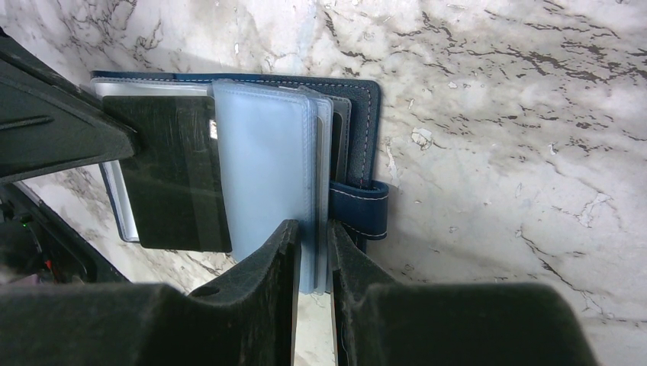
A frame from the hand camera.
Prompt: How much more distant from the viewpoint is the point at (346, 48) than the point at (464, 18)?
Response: 0.023 m

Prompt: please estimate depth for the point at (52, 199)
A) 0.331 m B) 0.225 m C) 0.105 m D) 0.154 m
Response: A)

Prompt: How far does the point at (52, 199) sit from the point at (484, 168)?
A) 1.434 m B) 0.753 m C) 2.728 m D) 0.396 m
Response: D)

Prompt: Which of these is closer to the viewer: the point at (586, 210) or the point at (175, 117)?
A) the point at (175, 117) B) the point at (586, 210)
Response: B)

